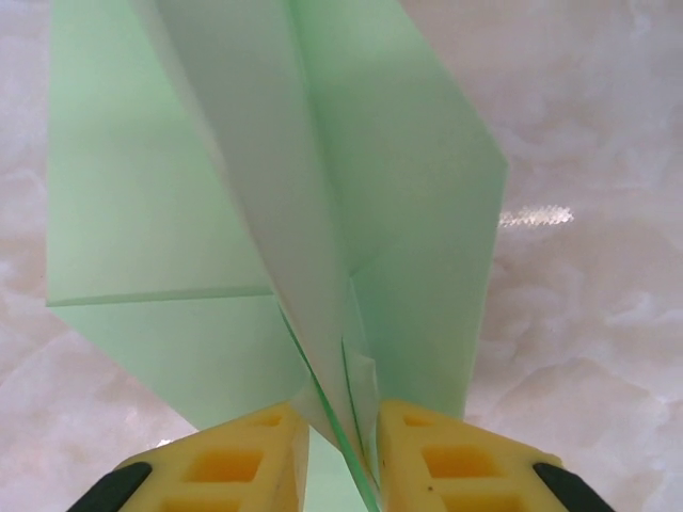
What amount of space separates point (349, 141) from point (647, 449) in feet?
0.394

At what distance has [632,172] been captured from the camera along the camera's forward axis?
108mm

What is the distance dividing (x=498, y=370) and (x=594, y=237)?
0.044 m

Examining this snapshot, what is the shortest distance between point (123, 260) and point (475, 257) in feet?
0.308

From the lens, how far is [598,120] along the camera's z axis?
0.107 m

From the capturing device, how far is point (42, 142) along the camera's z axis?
4.21 inches

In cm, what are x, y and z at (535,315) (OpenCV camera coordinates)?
(5.2, 1.5, 11.3)

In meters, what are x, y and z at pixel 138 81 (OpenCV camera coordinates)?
(-0.052, -0.045, 0.105)

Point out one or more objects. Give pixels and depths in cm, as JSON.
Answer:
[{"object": "paper plane", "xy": [321, 213], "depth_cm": 10.9}]

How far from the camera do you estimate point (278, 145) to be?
4.21 inches

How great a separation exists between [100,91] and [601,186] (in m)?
0.131

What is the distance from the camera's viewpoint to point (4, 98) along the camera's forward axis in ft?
0.346

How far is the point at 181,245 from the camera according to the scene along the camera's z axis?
111 mm

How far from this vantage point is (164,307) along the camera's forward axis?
11.3 centimetres

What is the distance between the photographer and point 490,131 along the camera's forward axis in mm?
107
